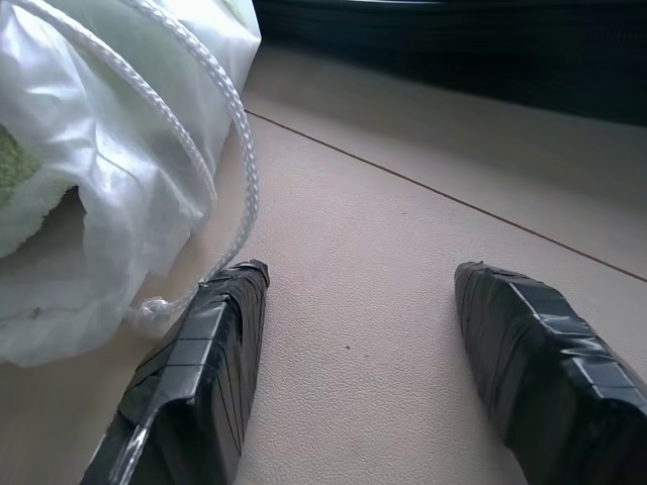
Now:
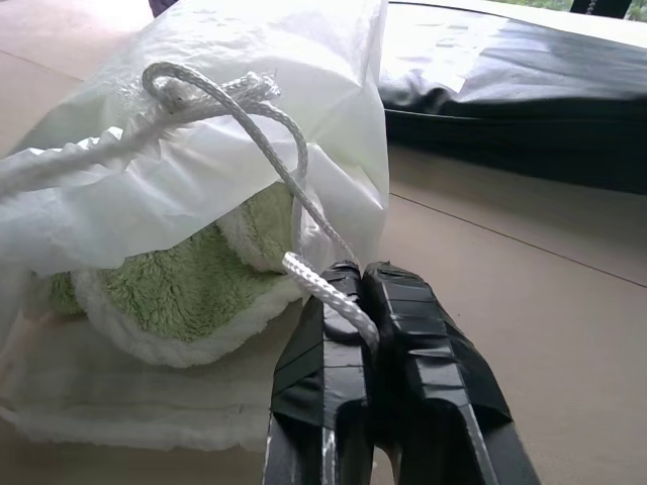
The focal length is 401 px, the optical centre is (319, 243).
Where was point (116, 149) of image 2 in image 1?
out of view
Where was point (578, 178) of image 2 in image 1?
[597, 116]
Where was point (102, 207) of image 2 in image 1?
out of view
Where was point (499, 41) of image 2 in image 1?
out of view
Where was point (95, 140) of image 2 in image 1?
out of view
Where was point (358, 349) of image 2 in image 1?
on the gripper
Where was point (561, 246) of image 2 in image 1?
[560, 225]
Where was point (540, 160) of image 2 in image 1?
[538, 86]
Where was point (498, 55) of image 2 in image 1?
out of view
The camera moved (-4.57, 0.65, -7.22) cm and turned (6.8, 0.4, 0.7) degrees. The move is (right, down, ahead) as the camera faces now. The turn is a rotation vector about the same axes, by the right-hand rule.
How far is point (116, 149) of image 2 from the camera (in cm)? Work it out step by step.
Same point in image 1: out of view, so can't triangulate
Estimated depth: about 9.3 cm
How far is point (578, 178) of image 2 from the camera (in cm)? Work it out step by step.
Same point in image 1: (597, 116)
Lens distortion: small
With the camera's turn undone = (597, 116) rotated by (-6.8, -0.4, -0.7) degrees = (583, 164)
Disparity in y = 164 - 178 = -14 px
Pixels from centre = 164 - 243 = -79 px
Depth = (focal length * move down - pixels from centre * move ahead) / disparity = (401 * 0.65 - (-79) * (-7.22)) / (-14) = (260.65 - 570.38) / (-14) = -309.73 / (-14) = 22.1 cm
